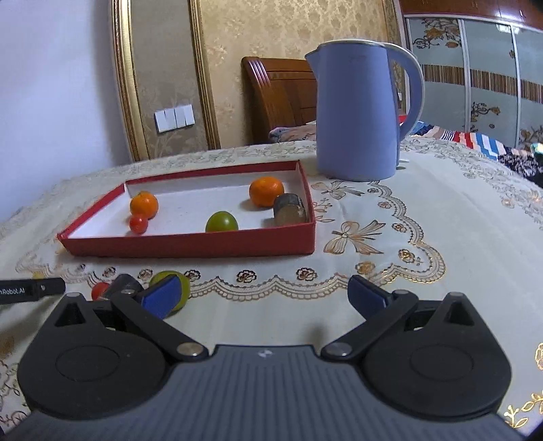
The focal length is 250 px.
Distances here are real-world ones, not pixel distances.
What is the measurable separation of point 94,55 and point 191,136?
0.630 metres

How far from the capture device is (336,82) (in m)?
0.354

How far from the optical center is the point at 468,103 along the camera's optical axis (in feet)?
7.439

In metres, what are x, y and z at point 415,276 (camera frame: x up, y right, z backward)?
(-0.055, 0.134, -0.191)

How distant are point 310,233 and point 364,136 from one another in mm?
229

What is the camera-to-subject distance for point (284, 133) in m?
1.188

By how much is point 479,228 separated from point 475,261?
77 mm

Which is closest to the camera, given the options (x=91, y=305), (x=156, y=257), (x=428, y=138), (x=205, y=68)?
(x=91, y=305)

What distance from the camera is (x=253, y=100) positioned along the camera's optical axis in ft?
4.245

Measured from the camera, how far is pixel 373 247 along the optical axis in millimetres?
238

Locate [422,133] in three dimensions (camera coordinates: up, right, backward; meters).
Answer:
(0.622, 1.210, -1.588)

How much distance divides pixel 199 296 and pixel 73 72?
3.705ft

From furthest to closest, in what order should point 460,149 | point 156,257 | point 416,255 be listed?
point 460,149 → point 156,257 → point 416,255

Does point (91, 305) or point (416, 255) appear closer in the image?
point (91, 305)

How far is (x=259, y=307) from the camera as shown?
0.630ft

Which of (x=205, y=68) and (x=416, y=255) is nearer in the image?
(x=416, y=255)

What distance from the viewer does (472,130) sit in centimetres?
238.1

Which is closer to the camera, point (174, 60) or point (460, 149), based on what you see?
point (460, 149)

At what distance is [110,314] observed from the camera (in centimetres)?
7.5

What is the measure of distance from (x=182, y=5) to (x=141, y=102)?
0.526 metres

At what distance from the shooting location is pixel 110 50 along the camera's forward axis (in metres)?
0.748

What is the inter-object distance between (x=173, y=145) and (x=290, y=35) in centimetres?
104.6

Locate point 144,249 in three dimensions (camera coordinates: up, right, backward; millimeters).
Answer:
(-38, -130, -252)
